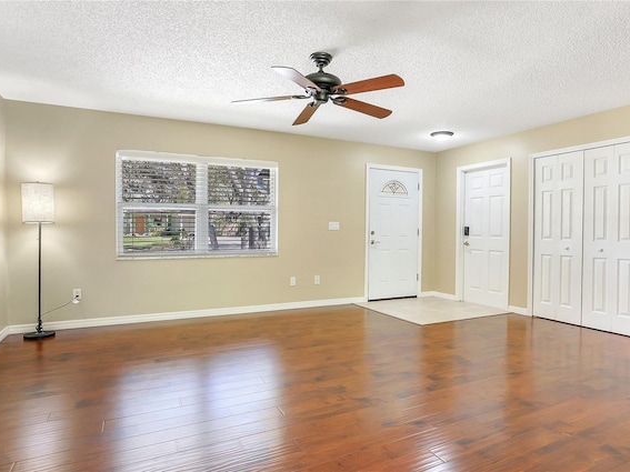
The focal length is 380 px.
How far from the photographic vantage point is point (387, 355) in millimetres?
3261

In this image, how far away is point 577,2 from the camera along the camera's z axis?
2.12 metres

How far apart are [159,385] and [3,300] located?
2.38 metres

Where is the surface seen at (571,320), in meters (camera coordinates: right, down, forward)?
(3.00, 0.99, 4.32)

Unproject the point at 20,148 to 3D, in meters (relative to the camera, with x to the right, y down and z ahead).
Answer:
(-3.01, -0.90, 3.98)

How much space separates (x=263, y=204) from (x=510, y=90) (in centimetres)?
314

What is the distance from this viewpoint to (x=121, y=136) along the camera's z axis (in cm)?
437

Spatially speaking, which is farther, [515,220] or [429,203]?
[429,203]

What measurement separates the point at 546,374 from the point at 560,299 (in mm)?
2056

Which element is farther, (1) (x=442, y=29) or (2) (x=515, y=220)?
(2) (x=515, y=220)

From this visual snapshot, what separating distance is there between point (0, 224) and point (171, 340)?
201 cm

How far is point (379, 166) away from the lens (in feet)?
19.1

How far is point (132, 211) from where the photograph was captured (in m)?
4.45

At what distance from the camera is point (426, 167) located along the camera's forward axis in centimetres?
624

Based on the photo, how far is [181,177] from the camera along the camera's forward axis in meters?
4.65

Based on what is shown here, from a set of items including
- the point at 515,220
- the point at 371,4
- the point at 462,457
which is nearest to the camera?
the point at 462,457

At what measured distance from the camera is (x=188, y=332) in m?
3.99

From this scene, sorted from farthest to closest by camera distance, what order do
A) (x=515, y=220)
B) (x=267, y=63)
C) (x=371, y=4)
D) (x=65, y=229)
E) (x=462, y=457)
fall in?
(x=515, y=220)
(x=65, y=229)
(x=267, y=63)
(x=371, y=4)
(x=462, y=457)

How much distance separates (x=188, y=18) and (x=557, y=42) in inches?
97.1

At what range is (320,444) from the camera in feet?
6.24

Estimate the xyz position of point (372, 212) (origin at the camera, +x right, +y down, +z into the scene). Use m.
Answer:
(0.89, -0.36, 5.80)

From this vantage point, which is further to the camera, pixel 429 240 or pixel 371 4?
pixel 429 240

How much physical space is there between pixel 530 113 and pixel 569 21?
2003 mm
